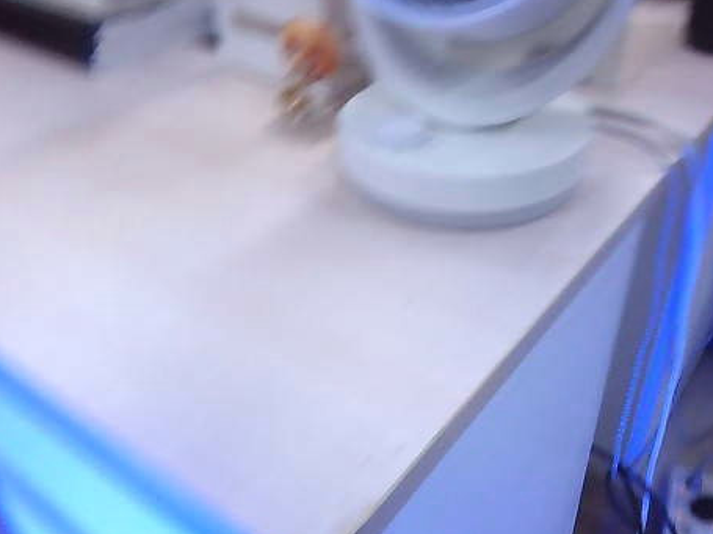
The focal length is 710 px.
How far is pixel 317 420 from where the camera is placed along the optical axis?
38.4cm

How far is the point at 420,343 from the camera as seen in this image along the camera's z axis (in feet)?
1.42

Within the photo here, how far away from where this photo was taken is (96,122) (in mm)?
713

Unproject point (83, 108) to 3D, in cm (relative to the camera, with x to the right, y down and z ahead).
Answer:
(-27.9, -16.2, 74.3)

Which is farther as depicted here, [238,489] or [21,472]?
[21,472]

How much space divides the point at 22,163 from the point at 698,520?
3.691ft

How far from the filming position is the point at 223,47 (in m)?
0.82

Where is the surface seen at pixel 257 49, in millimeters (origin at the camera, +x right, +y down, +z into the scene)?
(-106, -235, 779)

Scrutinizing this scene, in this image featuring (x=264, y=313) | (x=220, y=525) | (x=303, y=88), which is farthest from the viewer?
(x=303, y=88)

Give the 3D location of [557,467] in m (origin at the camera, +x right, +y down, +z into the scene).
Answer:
(0.189, 0.189, 0.665)

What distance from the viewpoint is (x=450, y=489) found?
43.5cm

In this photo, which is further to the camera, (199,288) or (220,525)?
(199,288)

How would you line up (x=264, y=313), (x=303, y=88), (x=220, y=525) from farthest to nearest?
(x=303, y=88), (x=264, y=313), (x=220, y=525)

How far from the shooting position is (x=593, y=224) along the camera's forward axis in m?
0.53

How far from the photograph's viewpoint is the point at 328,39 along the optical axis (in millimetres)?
636

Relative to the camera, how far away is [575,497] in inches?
31.44

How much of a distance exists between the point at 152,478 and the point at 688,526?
1069 millimetres

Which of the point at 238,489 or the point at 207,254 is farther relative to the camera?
the point at 207,254

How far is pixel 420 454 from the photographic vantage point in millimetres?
363

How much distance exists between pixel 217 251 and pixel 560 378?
0.930ft

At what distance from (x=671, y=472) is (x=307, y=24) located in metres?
1.04

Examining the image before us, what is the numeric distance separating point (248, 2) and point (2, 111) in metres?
0.28

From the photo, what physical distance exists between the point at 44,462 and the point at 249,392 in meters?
0.20
